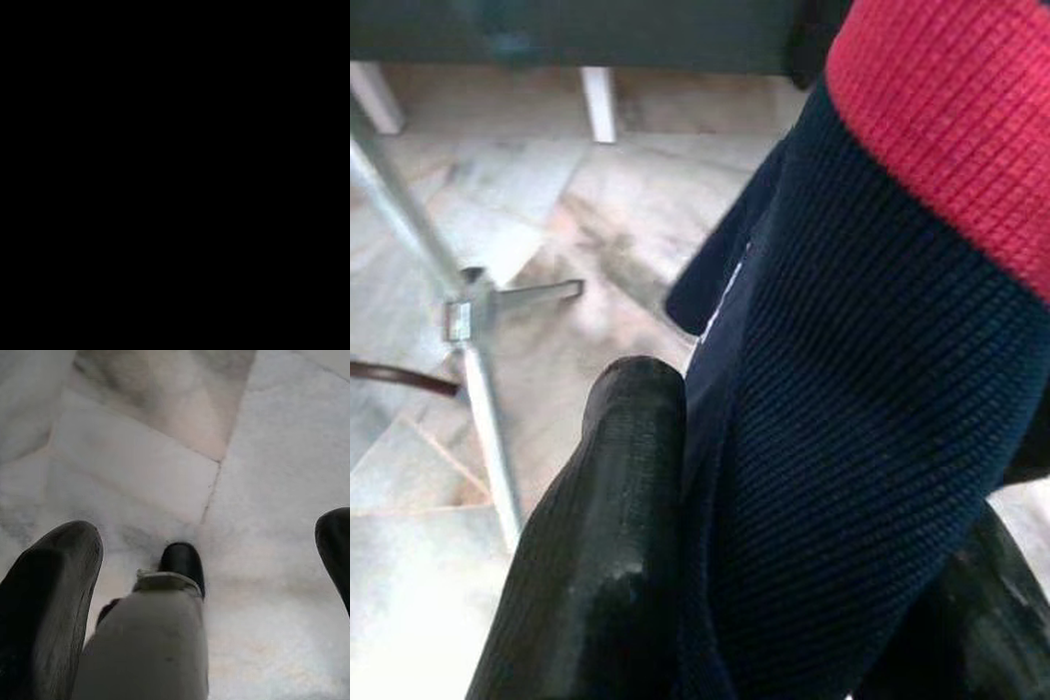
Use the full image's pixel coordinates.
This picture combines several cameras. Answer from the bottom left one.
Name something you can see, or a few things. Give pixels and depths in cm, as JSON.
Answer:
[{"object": "marble floor", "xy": [297, 427], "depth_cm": 60.3}]

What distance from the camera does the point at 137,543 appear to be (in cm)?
62.5

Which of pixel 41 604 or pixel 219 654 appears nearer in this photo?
pixel 41 604

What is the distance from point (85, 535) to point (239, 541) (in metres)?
0.540

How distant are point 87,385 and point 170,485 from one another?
0.748 ft

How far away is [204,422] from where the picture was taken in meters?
0.610

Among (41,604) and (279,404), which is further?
(279,404)

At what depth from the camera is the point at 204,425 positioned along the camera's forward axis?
610mm

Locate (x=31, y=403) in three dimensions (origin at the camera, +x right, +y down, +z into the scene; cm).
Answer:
(-25.6, -21.7, 62.9)

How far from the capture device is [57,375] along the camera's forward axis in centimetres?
62.3

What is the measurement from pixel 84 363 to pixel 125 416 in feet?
0.396

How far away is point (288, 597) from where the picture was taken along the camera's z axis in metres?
0.617

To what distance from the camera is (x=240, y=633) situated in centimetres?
62.4

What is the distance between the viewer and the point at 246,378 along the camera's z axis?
604mm

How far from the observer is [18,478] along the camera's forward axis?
25.07 inches

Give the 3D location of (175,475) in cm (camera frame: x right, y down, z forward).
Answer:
(0.0, -8.5, 61.7)

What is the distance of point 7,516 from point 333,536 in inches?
25.30

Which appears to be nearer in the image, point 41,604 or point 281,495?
point 41,604
